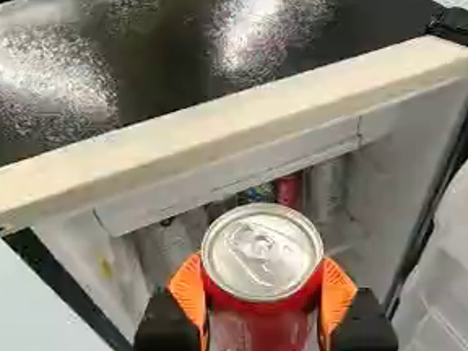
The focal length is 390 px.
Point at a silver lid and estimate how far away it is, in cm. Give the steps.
Pixel: (260, 249)
Opposite edges: (202, 251), (322, 251)
Size in pixels = 322 - 202 = 120 px
Real size: about 5.3 cm
Depth = focal length * real size / size in pixels = 390 * 5.3 / 120 = 17.2 cm
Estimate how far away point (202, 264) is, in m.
0.167
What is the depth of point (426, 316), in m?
0.516
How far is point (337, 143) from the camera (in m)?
0.508
